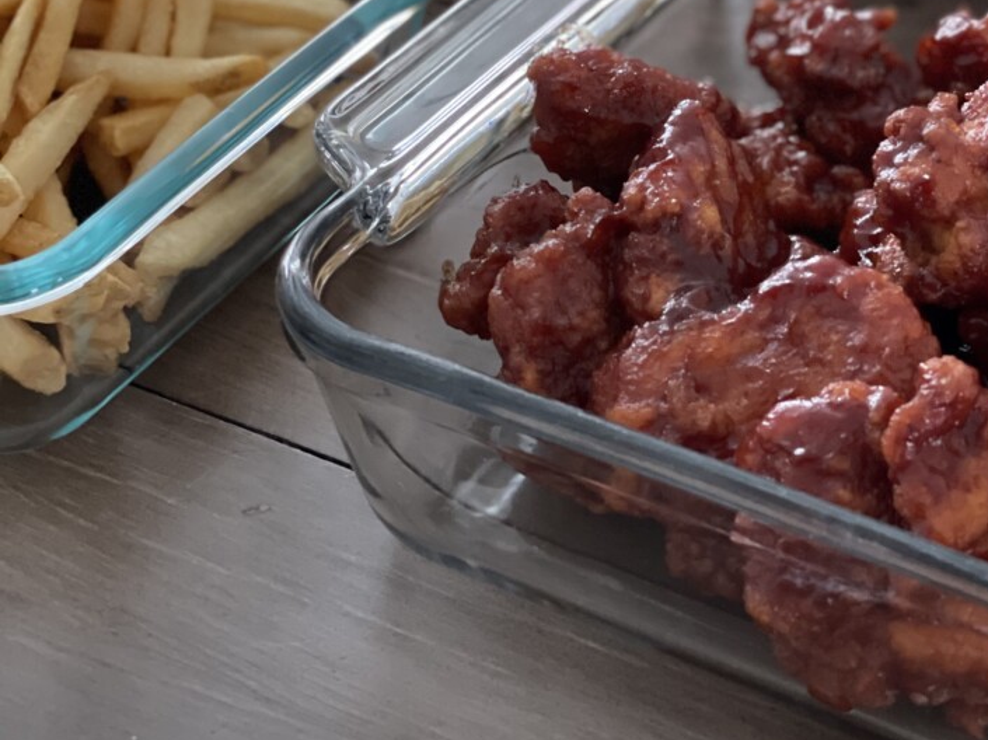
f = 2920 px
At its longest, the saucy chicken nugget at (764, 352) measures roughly 7.2 cm.
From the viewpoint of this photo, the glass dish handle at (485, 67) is 72.2 cm away.
